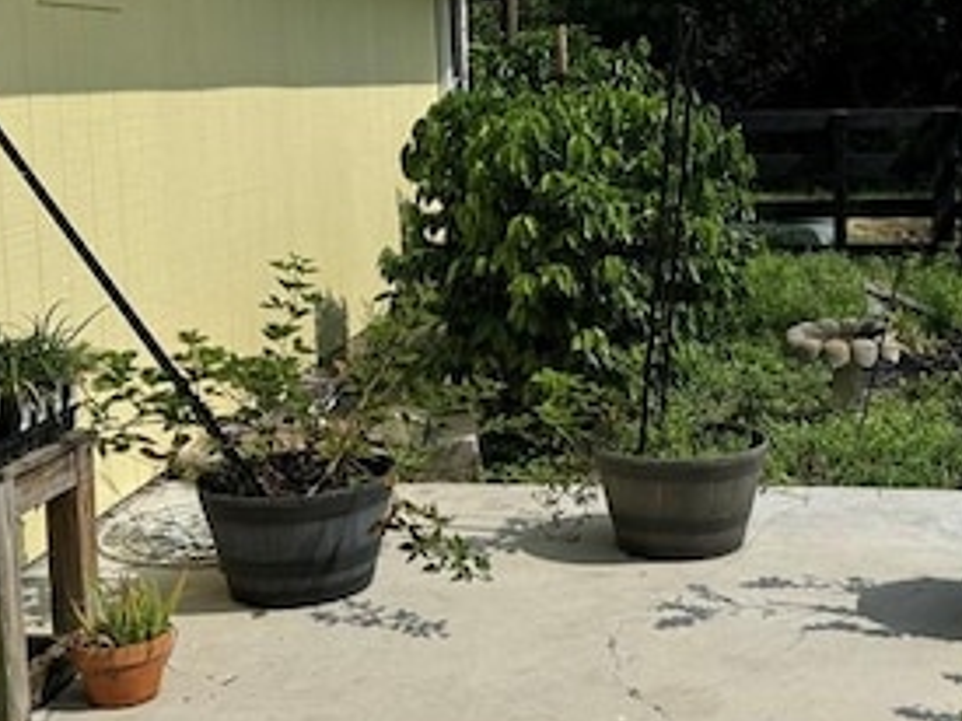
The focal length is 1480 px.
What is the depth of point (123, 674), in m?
2.988
